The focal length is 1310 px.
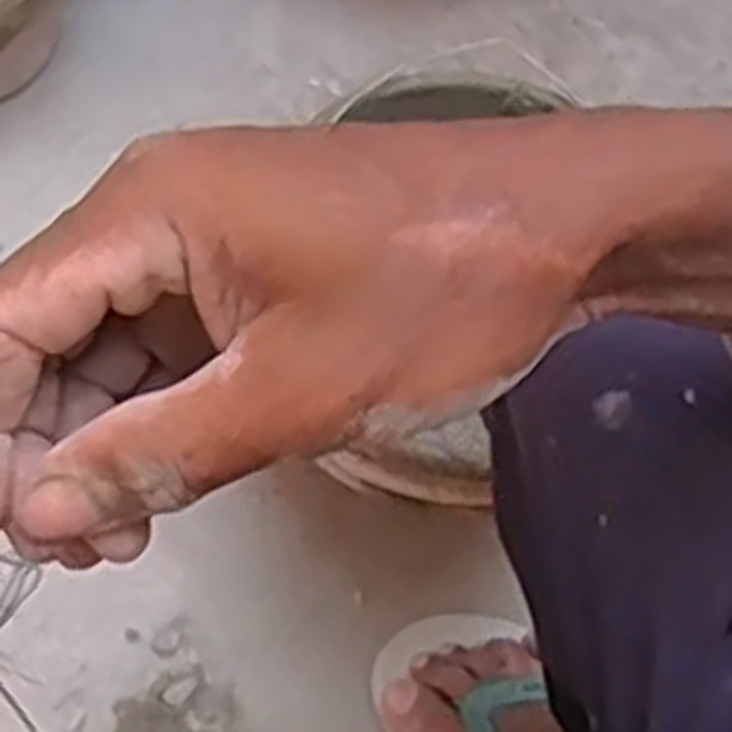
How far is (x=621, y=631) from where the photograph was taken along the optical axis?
438 millimetres

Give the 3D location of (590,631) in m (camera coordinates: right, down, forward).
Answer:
(0.075, 0.089, 0.452)

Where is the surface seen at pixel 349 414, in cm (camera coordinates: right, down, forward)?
(-0.3, 0.9, 25.0)

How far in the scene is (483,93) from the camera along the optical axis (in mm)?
772

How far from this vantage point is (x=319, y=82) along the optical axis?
1041 millimetres

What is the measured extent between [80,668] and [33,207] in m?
0.355

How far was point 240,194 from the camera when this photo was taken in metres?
0.244

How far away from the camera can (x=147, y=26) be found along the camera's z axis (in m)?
1.071

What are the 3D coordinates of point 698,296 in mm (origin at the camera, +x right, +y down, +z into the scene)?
(73, -16, 289)

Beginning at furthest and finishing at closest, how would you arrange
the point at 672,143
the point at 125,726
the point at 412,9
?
the point at 412,9
the point at 125,726
the point at 672,143

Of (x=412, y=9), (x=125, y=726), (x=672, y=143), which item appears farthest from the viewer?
(x=412, y=9)

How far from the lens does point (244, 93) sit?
3.414 ft

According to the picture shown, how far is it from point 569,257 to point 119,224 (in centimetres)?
8.8

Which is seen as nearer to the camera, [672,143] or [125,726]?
[672,143]

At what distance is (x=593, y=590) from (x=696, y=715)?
50 millimetres

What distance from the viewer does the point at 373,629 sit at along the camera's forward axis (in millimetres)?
858

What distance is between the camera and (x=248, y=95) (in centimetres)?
103.7

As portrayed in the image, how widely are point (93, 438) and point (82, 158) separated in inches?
31.40

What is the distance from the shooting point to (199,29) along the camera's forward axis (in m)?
1.081

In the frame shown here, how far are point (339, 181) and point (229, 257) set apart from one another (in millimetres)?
25
